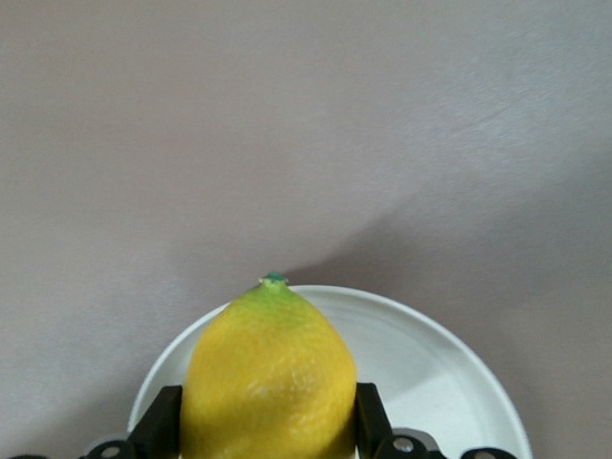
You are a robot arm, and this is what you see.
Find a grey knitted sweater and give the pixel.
no grey knitted sweater in this image
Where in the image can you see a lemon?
x=268, y=403
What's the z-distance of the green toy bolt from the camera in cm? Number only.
not in view
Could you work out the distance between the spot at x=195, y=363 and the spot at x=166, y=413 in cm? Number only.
1.8
